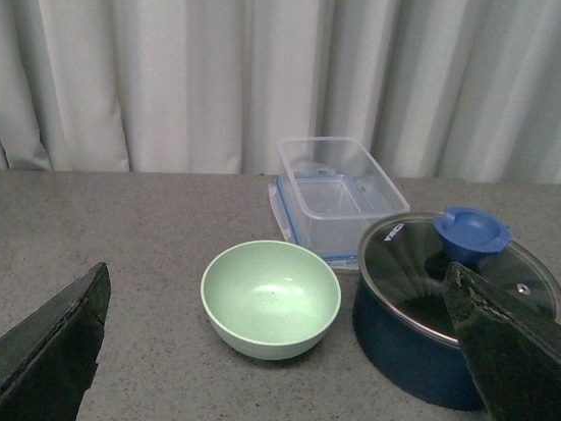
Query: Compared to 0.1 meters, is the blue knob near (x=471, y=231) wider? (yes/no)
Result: no
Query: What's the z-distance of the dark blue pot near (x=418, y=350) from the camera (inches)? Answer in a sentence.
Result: Measured from the camera, the dark blue pot near (x=418, y=350) is 12.8 inches away.
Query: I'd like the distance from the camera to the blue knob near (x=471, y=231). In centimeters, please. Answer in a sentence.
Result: Looking through the camera, the blue knob near (x=471, y=231) is about 34.3 centimeters away.
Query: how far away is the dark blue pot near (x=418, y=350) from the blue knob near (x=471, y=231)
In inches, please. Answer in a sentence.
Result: A straight line from the blue knob near (x=471, y=231) to the dark blue pot near (x=418, y=350) would be 4.3 inches long.
